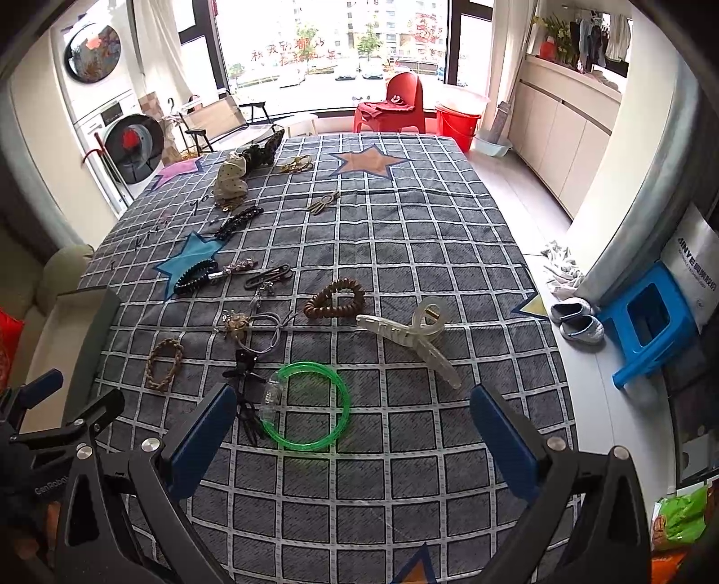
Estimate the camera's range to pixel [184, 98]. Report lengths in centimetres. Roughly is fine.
130 cm.
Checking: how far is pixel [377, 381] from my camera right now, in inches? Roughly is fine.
9 in.
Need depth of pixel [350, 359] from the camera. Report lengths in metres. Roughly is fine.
0.24 m.
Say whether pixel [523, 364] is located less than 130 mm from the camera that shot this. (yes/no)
No.
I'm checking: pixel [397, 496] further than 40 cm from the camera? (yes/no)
No.
